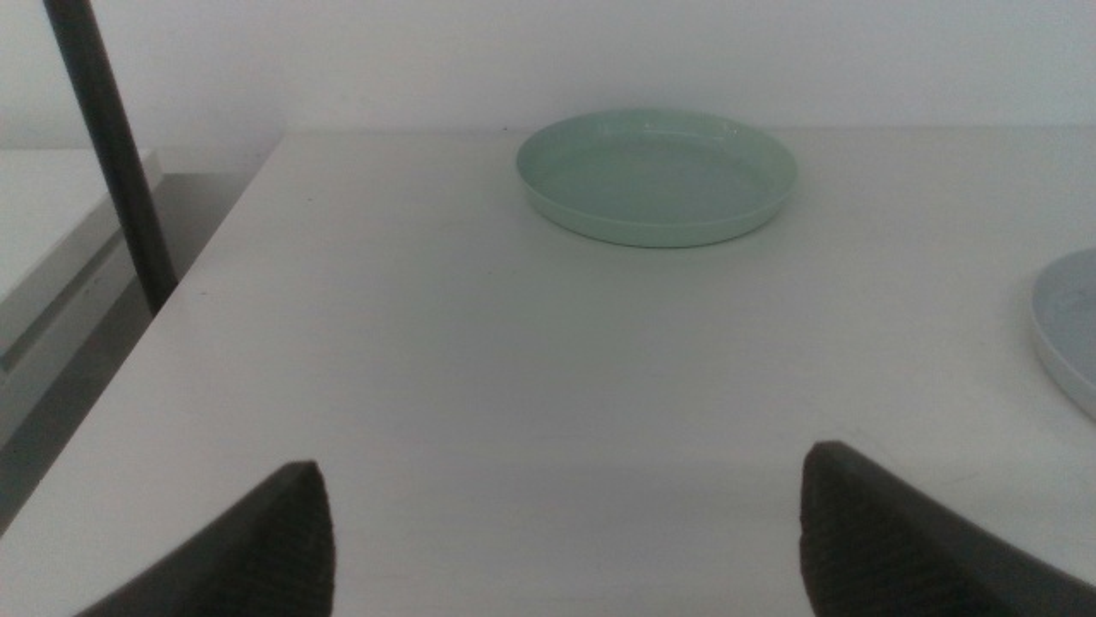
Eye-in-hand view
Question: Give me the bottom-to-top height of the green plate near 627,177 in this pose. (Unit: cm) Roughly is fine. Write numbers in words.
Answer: Two centimetres

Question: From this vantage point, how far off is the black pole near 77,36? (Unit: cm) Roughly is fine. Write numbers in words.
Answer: Thirty-six centimetres

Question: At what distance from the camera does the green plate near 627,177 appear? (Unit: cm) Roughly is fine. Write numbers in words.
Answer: Fifty-five centimetres

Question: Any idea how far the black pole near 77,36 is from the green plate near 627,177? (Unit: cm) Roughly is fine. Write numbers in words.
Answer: Thirty-three centimetres

